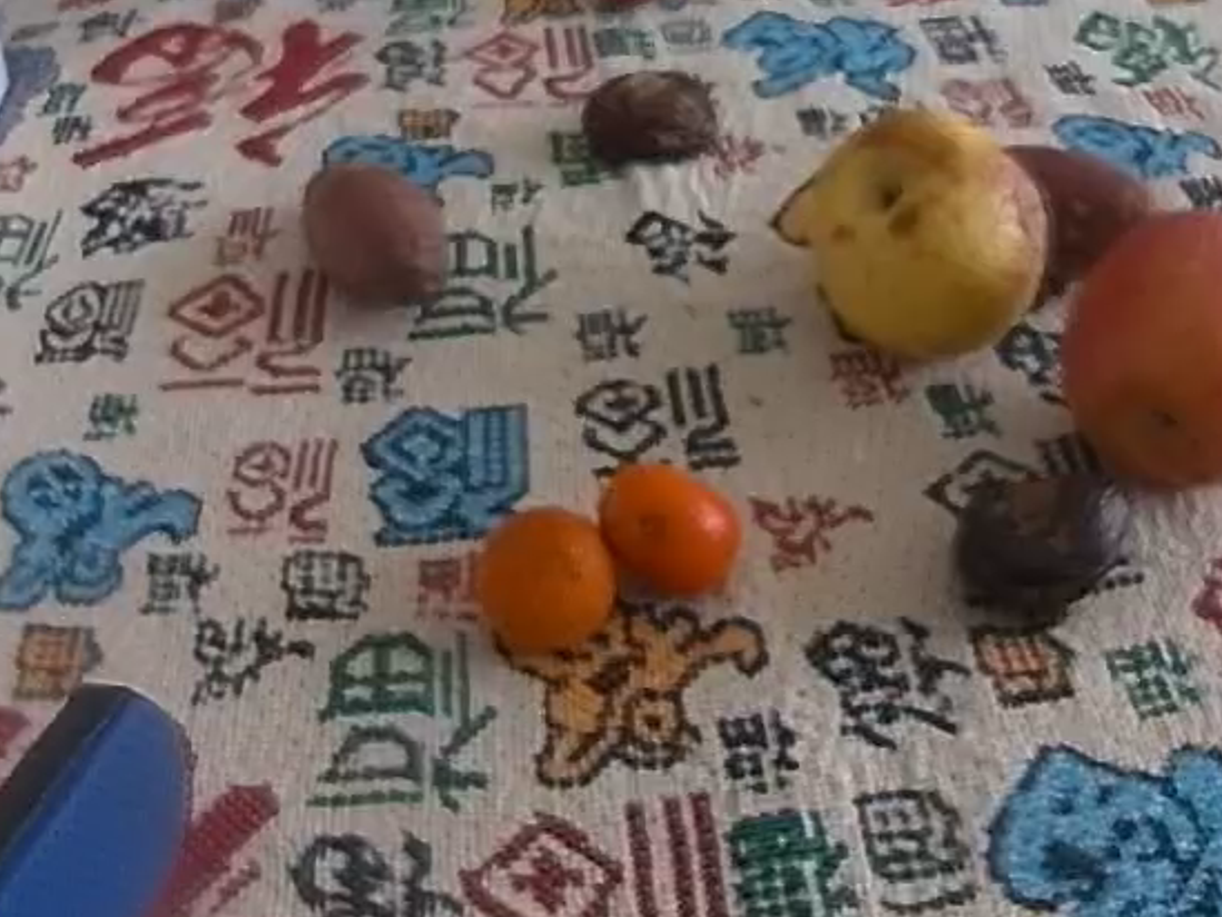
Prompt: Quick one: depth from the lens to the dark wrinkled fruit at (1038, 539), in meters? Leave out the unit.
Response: 0.295

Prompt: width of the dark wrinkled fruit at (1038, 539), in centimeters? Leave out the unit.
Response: 3.9

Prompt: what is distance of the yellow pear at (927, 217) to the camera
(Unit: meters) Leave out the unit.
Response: 0.351

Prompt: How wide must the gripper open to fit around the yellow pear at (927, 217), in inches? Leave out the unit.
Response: 2.6

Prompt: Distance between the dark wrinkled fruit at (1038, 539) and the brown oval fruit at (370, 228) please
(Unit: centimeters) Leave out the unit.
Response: 20.5

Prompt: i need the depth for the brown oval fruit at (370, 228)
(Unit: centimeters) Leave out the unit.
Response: 38.2

